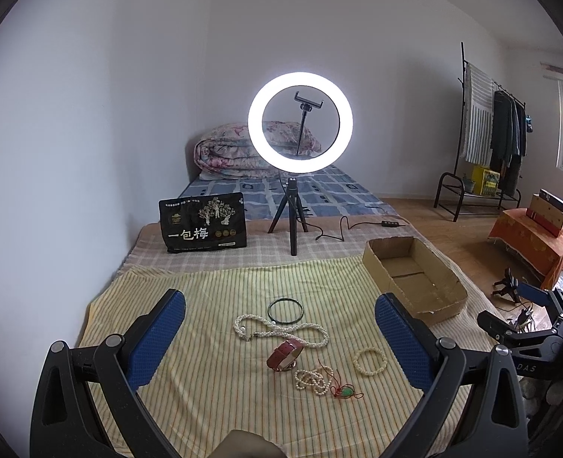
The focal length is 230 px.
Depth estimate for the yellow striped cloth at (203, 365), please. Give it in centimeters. Around 31.1 cm
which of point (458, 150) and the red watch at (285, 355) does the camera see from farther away Point (458, 150)
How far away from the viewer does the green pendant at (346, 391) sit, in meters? Around 0.276 m
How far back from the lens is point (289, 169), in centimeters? Around 57.7 cm
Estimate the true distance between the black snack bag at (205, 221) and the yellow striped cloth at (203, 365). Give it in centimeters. Around 38.1 cm
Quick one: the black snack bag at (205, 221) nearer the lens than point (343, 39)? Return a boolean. True
